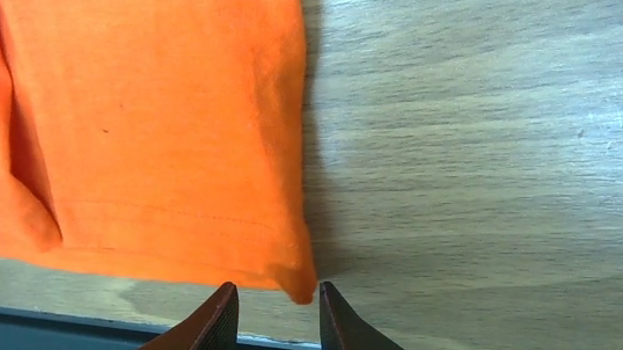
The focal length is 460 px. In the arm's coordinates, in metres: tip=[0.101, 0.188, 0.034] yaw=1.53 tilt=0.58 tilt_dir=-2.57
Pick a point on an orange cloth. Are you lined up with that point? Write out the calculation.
Orange cloth: pixel (112, 101)
Going straight down, the gripper lands at: (293, 272)
Gap right in the image ~ -0.070 m
Gap up in the image ~ 0.056 m
Image right, in the arm's axes = (cos(yaw), sin(yaw)) = (cos(1.53), sin(1.53)) = (0.041, 0.999)
Image up, in the arm's axes = (-sin(yaw), cos(yaw)) = (-0.999, 0.041)
Move = gap right * image right + gap up * image up = -0.070 * (0.041, 0.999) + 0.056 * (-0.999, 0.041) = (-0.059, -0.068) m
Goal = tip + move = (0.101, 0.188) + (-0.059, -0.068) = (0.042, 0.120) m
Length of the move = sqrt((-0.059)**2 + (-0.068)**2) = 0.090 m
Lined up (within 0.02 m)? 0.090 >= 0.02, so no
